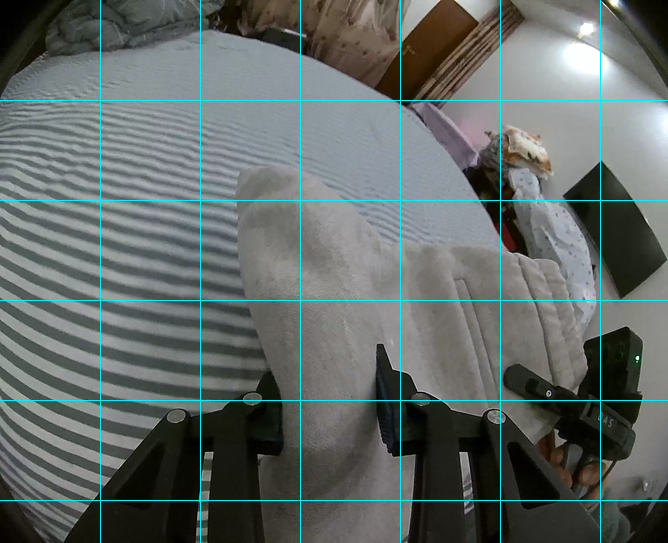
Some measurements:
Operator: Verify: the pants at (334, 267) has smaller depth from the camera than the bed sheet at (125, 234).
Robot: Yes.
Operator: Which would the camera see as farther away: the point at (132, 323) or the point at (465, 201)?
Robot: point at (465, 201)
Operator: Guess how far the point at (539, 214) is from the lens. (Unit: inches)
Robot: 49.2
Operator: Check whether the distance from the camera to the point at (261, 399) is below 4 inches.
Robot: Yes.
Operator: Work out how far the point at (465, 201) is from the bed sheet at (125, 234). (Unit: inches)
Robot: 34.3
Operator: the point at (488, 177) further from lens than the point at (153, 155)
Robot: Yes.
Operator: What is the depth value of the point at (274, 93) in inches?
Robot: 18.5
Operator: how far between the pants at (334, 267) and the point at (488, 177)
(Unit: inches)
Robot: 84.6
